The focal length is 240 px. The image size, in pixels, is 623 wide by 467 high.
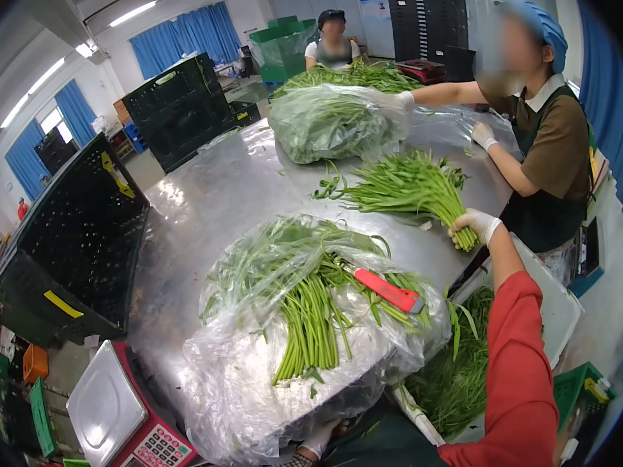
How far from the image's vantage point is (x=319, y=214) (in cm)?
58.7

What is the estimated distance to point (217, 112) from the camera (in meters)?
1.307

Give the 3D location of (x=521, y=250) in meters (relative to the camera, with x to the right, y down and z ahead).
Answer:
(0.720, 0.054, 0.574)

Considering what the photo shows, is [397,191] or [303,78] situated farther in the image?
[303,78]

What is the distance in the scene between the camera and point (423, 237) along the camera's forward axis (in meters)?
0.483

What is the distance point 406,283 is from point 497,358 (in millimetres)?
226

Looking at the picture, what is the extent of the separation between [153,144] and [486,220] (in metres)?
1.662

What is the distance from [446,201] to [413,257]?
0.447ft

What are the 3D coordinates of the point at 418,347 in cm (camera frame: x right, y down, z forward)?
(17.4, 18.2, 32.4)

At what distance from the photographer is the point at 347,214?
0.572 meters

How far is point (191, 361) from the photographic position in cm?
36.9

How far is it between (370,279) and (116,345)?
577 millimetres

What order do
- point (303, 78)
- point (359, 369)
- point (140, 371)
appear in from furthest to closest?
point (303, 78) → point (140, 371) → point (359, 369)

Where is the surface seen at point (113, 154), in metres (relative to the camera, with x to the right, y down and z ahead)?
(-0.739, -0.301, 0.626)

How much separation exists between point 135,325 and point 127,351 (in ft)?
0.346

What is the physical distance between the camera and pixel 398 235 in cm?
49.9

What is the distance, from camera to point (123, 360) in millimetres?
329

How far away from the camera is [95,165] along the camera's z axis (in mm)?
619

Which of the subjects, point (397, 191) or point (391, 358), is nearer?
point (391, 358)

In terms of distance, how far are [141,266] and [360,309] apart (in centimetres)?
66.8

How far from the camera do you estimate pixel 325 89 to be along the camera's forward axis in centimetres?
68.3

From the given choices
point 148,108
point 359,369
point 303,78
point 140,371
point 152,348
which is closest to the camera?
point 359,369
